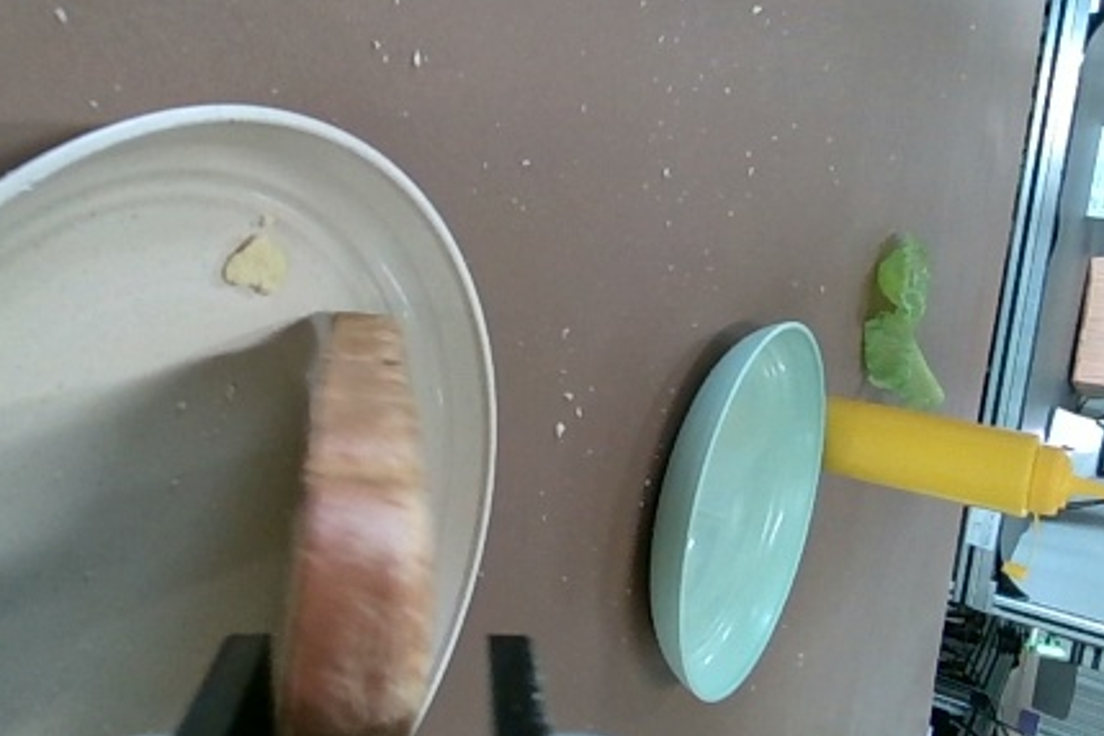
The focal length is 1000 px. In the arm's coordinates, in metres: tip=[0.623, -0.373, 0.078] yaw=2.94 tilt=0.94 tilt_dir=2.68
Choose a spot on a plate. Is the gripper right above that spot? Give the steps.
Plate: pixel (16, 503)
Spot straight below the gripper: (95, 548)
Gap right in the picture ≈ -0.015 m
Gap up in the picture ≈ 0.017 m
Picture right, in the arm's axes = (cos(yaw), sin(yaw)) = (cos(2.94), sin(2.94)) = (-0.980, 0.200)
Picture up, in the arm's axes = (-sin(yaw), cos(yaw)) = (-0.200, -0.980)
Move = gap right × picture right + gap up × picture up = -0.015 × (-0.980, 0.200) + 0.017 × (-0.200, -0.980) = (0.011, -0.020) m
Target = tip + move = (0.623, -0.373) + (0.011, -0.020) = (0.634, -0.393) m
Distance to move = √(0.011² + (-0.020)²) = 0.023 m
Lined up (within 0.02 m)? 0.023 ≥ 0.02, so no
